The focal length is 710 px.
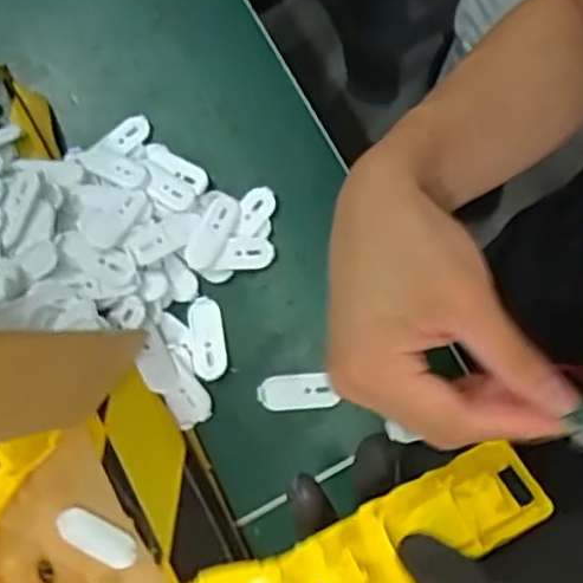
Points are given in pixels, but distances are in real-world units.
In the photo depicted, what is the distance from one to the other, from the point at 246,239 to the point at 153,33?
0.16 metres

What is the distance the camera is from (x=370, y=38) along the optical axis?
3.405ft

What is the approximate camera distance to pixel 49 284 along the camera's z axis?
0.41 m

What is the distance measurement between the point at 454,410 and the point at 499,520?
80 millimetres

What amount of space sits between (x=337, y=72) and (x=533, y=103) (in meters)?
0.95

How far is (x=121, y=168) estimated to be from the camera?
0.45 metres

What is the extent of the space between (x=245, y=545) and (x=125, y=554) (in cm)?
6.7

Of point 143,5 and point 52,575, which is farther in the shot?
point 143,5

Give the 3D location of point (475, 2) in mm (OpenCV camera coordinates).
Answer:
(189, -295, 704)

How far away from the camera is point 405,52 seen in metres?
1.10

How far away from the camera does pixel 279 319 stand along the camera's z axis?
428 millimetres

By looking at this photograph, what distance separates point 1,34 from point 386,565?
0.42 metres

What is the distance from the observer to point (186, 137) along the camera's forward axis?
455mm

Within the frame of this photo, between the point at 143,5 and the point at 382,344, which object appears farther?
the point at 143,5

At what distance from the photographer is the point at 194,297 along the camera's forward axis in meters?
0.44

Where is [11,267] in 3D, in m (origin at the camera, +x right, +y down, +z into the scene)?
(-0.158, -0.014, 0.409)

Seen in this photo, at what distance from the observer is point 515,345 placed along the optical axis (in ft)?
0.94

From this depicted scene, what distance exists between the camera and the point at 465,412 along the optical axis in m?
0.27

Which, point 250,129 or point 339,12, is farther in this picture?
point 339,12

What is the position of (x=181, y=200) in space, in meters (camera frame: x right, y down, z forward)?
(-0.067, -0.057, 0.439)

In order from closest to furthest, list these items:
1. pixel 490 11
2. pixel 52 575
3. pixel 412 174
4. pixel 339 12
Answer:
pixel 412 174 → pixel 52 575 → pixel 490 11 → pixel 339 12

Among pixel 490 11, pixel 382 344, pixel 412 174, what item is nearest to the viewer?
pixel 382 344
